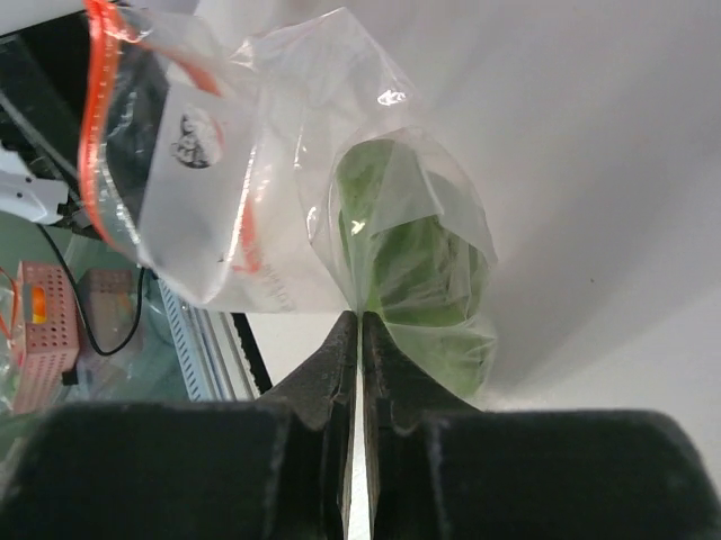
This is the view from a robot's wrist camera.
Tell me if the surface at (401, 240) is beyond 110 mm from the camera. (yes/no) yes
What distance is the surface at (622, 39) from the camera at? around 251 mm
What distance is there between the surface at (82, 367) and the surface at (329, 377)? around 967 mm
Depth ordering question: the surface at (238, 324) in front of the surface at (82, 367) relative to the camera? (yes/no) yes
Would the surface at (1, 270) be more than 2000 mm from the camera in this shot? (yes/no) no
